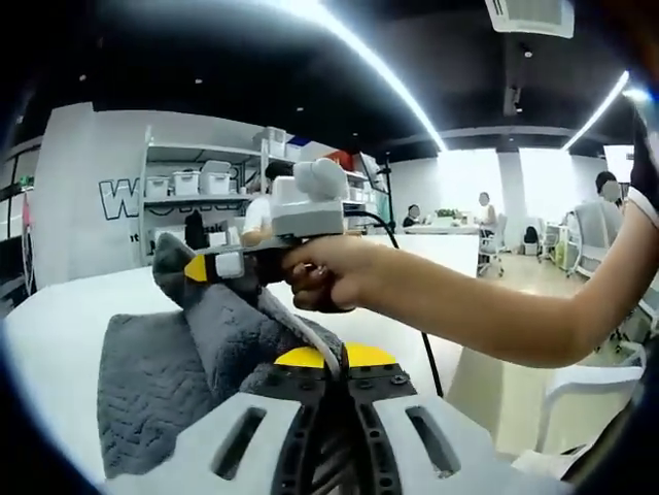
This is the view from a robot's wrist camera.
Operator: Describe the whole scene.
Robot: This is a wide-angle view of a bright office or workshop with a dark ceiling and long strip lights. A person's arm reaches over a white table, holding a white handheld device above a soft grey cloth. Behind it are shelves of white bins, and other people are around the room near desks and chairs.
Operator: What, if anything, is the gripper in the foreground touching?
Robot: It appears to be touching a dark grey, fluffy piece of fabric.
Operator: Depth of the spot at pixel (425, 85) from the viewer?
Robot: It's 2.51 m away.
Operator: Please identify which of the shelf at (199, 199) and the spot at pixel (402, 263) is nearest the camera.
Robot: Pretty sure it's the spot at pixel (402, 263).
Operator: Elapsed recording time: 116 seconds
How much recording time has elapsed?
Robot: The elapsed recording time is 116 seconds.
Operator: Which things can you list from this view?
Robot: In view are a white table, grey fabric, grippers with yellow tips, a person's arm, shelves with white bins, chairs, ceiling lights and several people.
